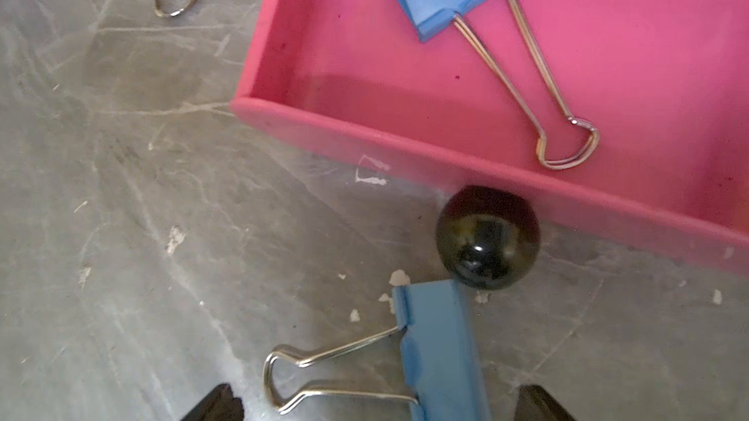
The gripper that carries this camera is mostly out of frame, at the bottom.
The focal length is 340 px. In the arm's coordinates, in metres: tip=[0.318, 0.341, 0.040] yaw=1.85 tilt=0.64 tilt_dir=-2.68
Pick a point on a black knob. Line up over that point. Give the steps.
Black knob: pixel (489, 236)
Spot straight below the gripper: (386, 368)
Gap right in the picture ≈ 0.032 m
Gap up in the picture ≈ 0.044 m
Picture right, in the arm's axes = (cos(yaw), sin(yaw)) = (cos(1.85), sin(1.85)) = (-0.276, 0.961)
Picture up, in the arm's axes = (-sin(yaw), cos(yaw)) = (-0.961, -0.276)
Move = gap right × picture right + gap up × picture up = 0.032 × (-0.276, 0.961) + 0.044 × (-0.961, -0.276) = (-0.051, 0.019) m
New position = tip + move = (0.318, 0.341) + (-0.051, 0.019) = (0.267, 0.360) m
Length of the move = √((-0.051)² + 0.019²) = 0.054 m
Already lined up (within 0.02 m)? 0.054 ≥ 0.02, so no
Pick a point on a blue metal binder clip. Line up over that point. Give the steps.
Blue metal binder clip: pixel (445, 395)
Spot straight below the gripper: (386, 368)
Gap right in the picture ≈ 0.020 m
Gap up in the picture ≈ -0.005 m
Picture right, in the arm's axes = (cos(yaw), sin(yaw)) = (cos(1.85), sin(1.85)) = (-0.276, 0.961)
Picture up, in the arm's axes = (-sin(yaw), cos(yaw)) = (-0.961, -0.276)
Move = gap right × picture right + gap up × picture up = 0.020 × (-0.276, 0.961) + (-0.005) × (-0.961, -0.276) = (-0.001, 0.021) m
New position = tip + move = (0.318, 0.341) + (-0.001, 0.021) = (0.317, 0.362) m
Length of the move = √((-0.001)² + 0.021²) = 0.021 m
Already lined up (within 0.02 m)? 0.021 ≥ 0.02, so no
